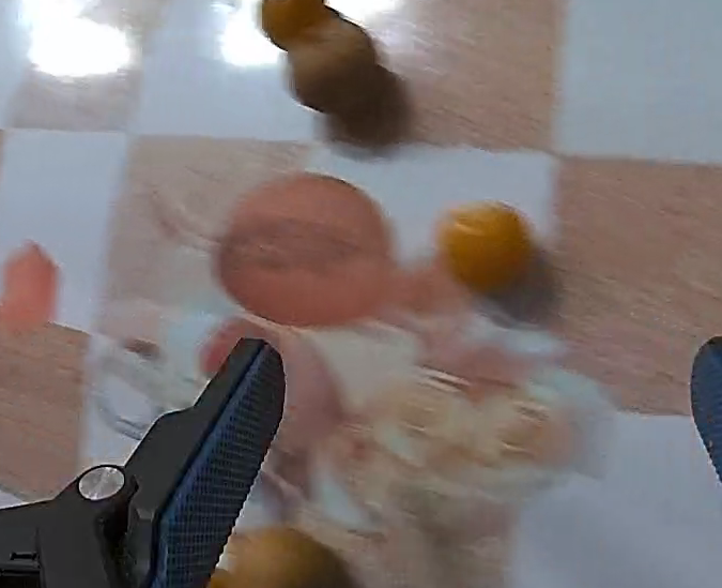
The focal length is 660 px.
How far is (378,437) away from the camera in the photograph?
0.539ft

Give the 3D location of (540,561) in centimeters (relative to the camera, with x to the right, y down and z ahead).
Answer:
(4.1, 6.7, 14.9)

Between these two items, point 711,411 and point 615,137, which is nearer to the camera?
point 711,411

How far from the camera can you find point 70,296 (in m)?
0.20

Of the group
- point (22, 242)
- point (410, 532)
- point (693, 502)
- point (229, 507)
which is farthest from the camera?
point (22, 242)

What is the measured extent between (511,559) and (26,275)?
17.4 centimetres

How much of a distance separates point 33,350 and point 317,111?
0.12 metres

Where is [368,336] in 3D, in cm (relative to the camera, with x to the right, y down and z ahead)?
(0.2, 1.1, 16.8)

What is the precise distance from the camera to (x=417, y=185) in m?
0.17

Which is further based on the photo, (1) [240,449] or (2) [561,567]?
(2) [561,567]

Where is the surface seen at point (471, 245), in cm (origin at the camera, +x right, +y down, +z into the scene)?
(2.5, -1.1, 14.6)

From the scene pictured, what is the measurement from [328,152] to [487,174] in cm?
4.4

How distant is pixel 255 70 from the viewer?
18.8 cm

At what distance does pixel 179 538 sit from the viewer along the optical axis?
8.1cm

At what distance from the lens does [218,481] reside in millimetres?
95

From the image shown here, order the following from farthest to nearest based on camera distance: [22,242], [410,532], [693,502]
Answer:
[22,242], [410,532], [693,502]

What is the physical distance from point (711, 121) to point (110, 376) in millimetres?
185

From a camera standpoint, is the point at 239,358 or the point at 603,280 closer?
the point at 239,358

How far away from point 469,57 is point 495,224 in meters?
0.05

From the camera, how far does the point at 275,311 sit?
0.578ft

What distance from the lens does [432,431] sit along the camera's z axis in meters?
0.16

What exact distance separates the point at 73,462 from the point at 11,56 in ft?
0.51

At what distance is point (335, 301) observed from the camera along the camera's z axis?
17.2cm
